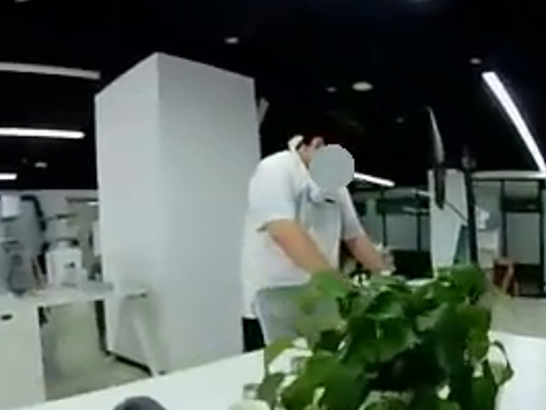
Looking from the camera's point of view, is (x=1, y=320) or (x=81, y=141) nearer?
(x=1, y=320)

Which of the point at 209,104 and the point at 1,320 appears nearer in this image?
the point at 1,320

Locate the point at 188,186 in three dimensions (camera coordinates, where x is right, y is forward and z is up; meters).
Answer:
(-0.649, 3.370, 0.149)

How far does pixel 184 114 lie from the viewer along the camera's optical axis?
11.392 ft

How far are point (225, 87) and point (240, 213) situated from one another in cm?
114.2

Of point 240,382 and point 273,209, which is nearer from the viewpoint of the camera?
point 240,382

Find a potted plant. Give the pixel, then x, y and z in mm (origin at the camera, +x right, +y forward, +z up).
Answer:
(388, 353), at (147, 502, -171)

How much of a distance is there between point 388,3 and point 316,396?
129.52 inches

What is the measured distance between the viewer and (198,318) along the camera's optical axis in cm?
322.9

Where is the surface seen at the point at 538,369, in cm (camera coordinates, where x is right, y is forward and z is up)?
(77.1, 99.6, -38.5)

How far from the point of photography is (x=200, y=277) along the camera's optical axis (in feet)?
10.83

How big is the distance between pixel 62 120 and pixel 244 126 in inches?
100.39

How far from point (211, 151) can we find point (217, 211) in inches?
19.78

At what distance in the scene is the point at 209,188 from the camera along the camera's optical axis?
3.50 metres

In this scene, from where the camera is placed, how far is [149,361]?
3.17 m

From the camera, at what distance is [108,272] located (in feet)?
11.95

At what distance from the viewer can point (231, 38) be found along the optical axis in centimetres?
358.6

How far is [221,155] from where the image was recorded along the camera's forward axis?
365.3cm
